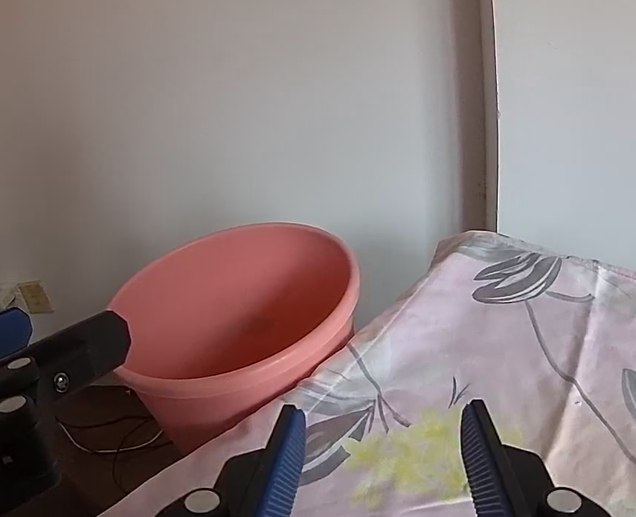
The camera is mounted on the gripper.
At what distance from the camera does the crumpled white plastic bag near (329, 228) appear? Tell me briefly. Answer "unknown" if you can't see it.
unknown
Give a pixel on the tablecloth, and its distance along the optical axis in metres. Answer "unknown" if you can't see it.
(529, 327), 0.312 m
